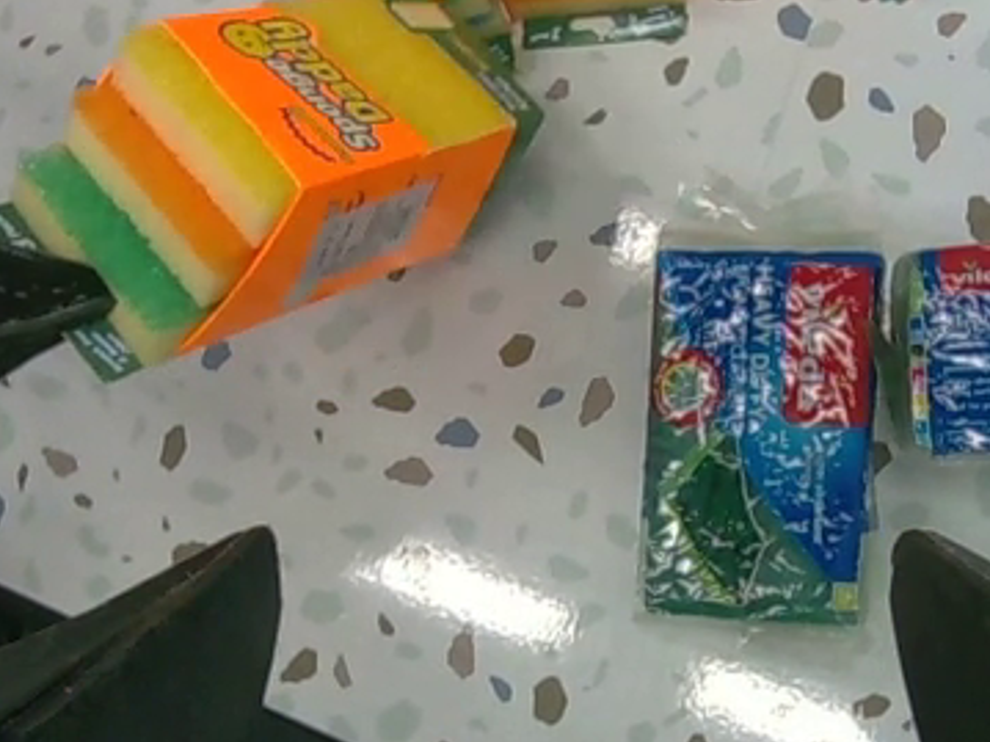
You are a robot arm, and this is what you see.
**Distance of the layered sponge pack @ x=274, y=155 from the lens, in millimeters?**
Roughly 296 mm from the viewpoint.

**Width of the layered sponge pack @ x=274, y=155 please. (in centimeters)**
Just about 8.6 cm.

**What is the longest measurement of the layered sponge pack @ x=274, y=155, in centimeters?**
Roughly 16.6 cm at its longest.

